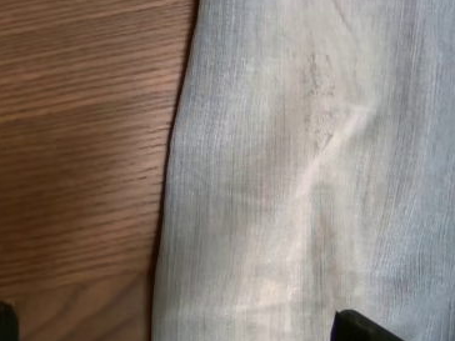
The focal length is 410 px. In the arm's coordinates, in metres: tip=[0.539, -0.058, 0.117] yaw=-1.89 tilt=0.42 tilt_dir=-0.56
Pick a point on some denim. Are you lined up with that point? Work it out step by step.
Denim: at (371, 159)
Where the gripper would land: (151, 233)
Gap right in the image ~ 0.122 m
Gap up in the image ~ 0.041 m
Image right, in the arm's axes = (cos(yaw), sin(yaw)) = (cos(-1.89), sin(-1.89)) = (-0.314, -0.949)
Image up, in the arm's axes = (-sin(yaw), cos(yaw)) = (0.949, -0.314)
Move = gap right * image right + gap up * image up = 0.122 * (-0.314, -0.949) + 0.041 * (0.949, -0.314) = (0.001, -0.129) m
New position = tip + move = (0.539, -0.058) + (0.001, -0.129) = (0.540, -0.187) m
Distance to move = sqrt(0.001**2 + (-0.129)**2) = 0.129 m
Lined up (within 0.02 m)? 0.129 >= 0.02, so no
